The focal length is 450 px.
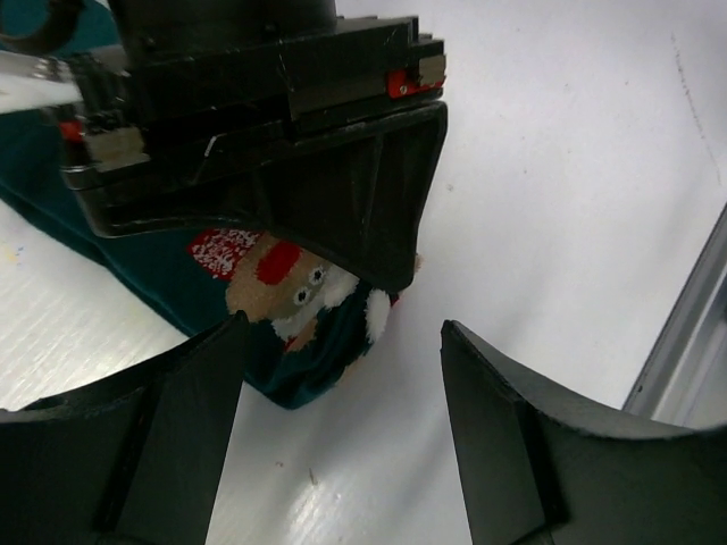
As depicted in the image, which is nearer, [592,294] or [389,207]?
[389,207]

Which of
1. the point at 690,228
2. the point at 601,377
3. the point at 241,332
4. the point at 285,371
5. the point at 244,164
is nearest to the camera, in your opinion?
the point at 244,164

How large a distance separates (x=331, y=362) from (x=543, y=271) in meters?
0.119

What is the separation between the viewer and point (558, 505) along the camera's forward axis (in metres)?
0.063

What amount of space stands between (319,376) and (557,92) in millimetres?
203

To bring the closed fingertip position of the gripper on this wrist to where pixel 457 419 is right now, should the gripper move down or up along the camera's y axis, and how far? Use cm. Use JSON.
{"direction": "down", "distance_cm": 2.3}

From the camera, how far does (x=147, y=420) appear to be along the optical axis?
0.265 feet

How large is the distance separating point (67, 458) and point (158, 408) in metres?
0.025

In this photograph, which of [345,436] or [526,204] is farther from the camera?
[526,204]

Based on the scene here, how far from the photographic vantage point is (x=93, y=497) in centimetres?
6.6

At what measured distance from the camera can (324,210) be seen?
14.3 centimetres

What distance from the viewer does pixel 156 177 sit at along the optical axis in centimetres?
9.9

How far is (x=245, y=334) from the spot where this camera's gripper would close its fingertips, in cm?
3.3

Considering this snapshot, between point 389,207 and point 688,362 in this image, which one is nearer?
point 389,207

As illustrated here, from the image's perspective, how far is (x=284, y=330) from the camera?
18.2cm

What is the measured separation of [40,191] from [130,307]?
0.056 m

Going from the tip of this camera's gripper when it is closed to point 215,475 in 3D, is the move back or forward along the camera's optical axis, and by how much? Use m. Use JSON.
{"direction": "back", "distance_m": 0.031}

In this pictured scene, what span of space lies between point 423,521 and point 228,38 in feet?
0.630

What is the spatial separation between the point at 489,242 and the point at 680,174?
0.450ft

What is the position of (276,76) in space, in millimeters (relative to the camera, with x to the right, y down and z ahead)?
(-19, -45, 100)

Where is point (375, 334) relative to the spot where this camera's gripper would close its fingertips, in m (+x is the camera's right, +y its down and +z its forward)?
(0.012, 0.008, 0.041)

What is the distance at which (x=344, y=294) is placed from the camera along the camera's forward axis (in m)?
0.186

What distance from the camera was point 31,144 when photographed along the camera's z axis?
17.1 cm

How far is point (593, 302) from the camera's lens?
0.229 metres

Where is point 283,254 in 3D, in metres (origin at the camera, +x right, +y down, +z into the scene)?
(-0.033, -0.009, 0.186)

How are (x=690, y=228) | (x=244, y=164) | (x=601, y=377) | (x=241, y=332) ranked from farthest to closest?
(x=690, y=228) → (x=601, y=377) → (x=241, y=332) → (x=244, y=164)

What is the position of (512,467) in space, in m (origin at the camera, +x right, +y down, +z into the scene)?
(0.027, 0.035, 0.080)
